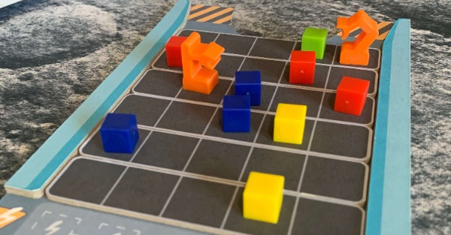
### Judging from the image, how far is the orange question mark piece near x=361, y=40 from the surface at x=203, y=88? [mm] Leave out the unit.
55

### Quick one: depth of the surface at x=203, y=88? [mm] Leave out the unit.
229

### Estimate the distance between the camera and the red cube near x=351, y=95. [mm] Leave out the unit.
213

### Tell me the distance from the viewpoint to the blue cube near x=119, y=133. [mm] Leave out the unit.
200

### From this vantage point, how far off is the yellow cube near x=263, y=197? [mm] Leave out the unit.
178

